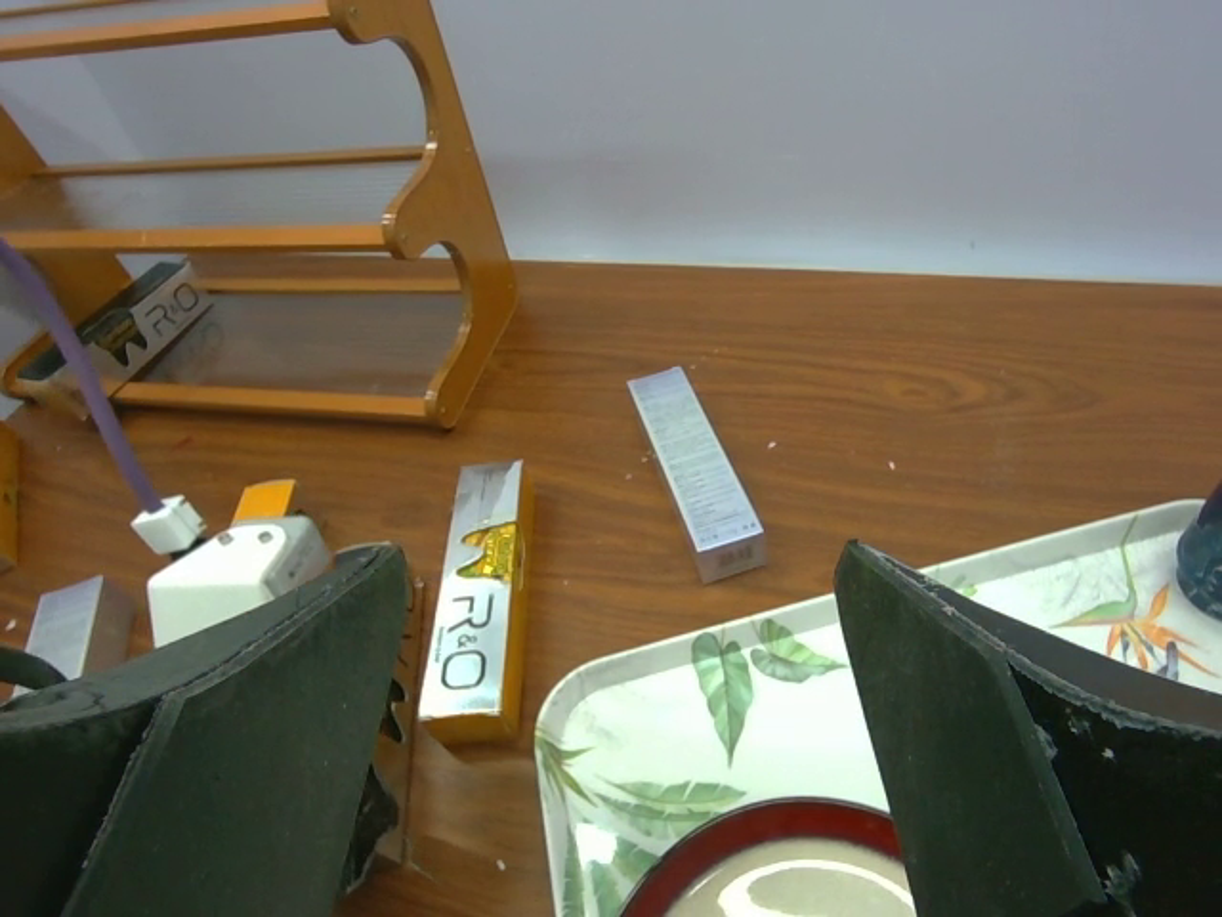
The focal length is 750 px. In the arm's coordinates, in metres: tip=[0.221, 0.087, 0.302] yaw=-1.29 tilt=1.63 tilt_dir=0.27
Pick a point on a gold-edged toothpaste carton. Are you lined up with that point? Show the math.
Gold-edged toothpaste carton: at (478, 648)
Spot straight below the gripper: (723, 914)
Error right in the image ≈ -0.128 m
Error up in the image ≈ 0.134 m
Image right, in the arm's axes = (cos(yaw), sin(yaw)) = (cos(-1.29), sin(-1.29)) = (0.277, -0.961)
Image up, in the arm's axes = (-sin(yaw), cos(yaw)) = (0.961, 0.277)
Move = error right · image right + error up · image up = -0.128 · (0.277, -0.961) + 0.134 · (0.961, 0.277) = (0.093, 0.160) m
Target = tip + move = (0.221, 0.087) + (0.093, 0.160) = (0.314, 0.247) m
Distance to move = √(0.093² + 0.160²) = 0.185 m
Lined up (within 0.02 m)? 0.185 ≥ 0.02, so no
